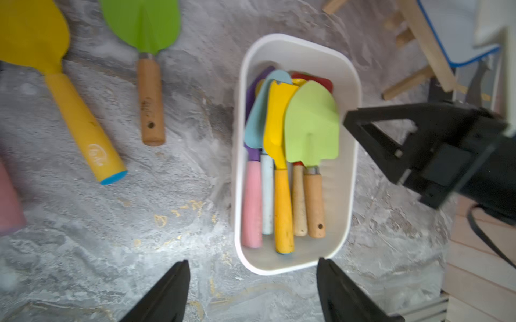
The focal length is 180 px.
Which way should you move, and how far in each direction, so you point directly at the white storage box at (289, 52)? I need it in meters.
Right: 0.039 m, then up: 0.101 m
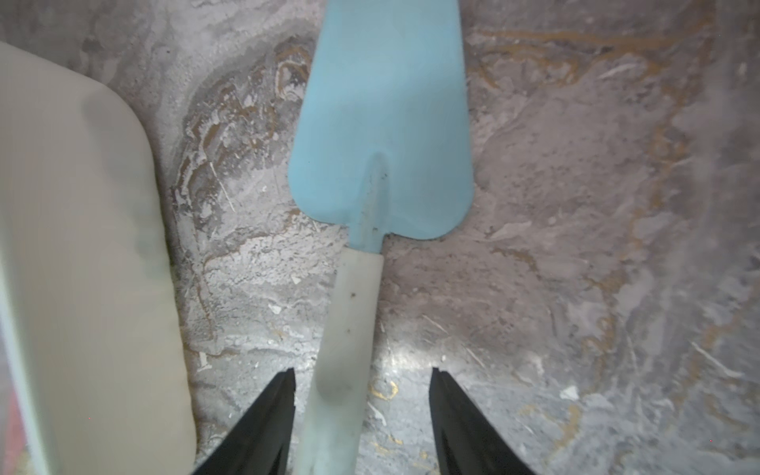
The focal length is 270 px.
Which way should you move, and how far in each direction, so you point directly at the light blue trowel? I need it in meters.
Right: 0.006 m, then up: 0.061 m
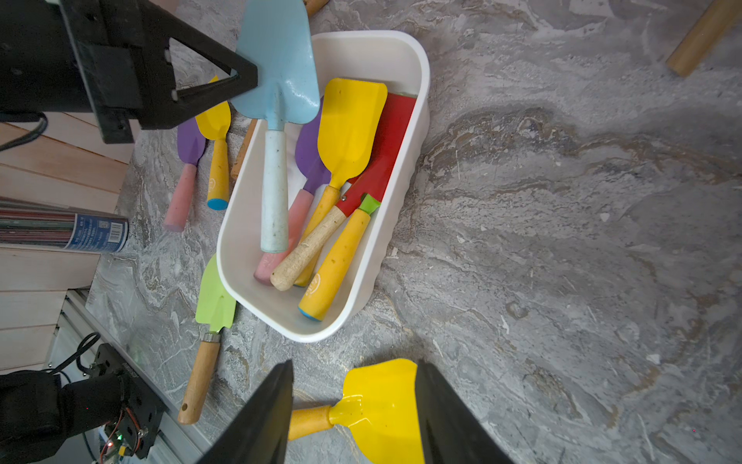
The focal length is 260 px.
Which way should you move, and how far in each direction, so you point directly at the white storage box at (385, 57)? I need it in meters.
Right: 0.024 m, then up: 0.113 m
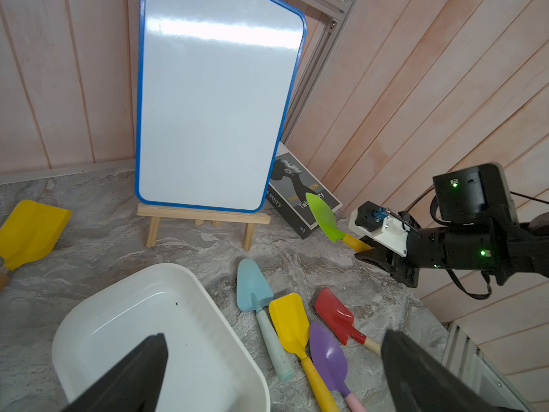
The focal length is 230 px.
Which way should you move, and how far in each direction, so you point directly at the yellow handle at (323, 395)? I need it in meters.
Right: 0.075 m, then down: 0.310 m
